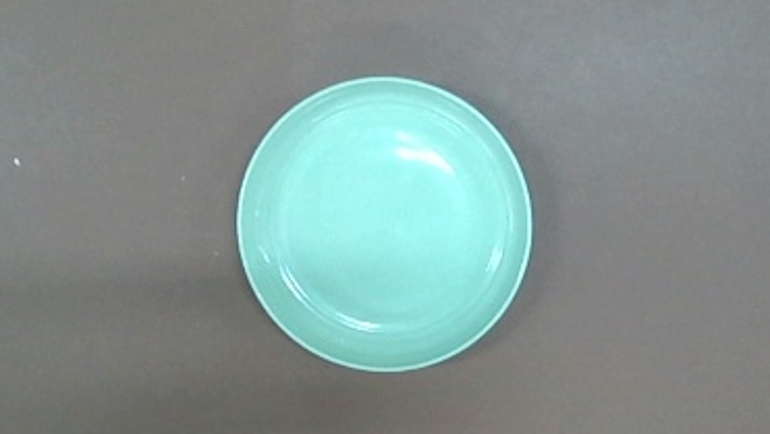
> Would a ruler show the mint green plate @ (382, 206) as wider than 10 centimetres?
yes
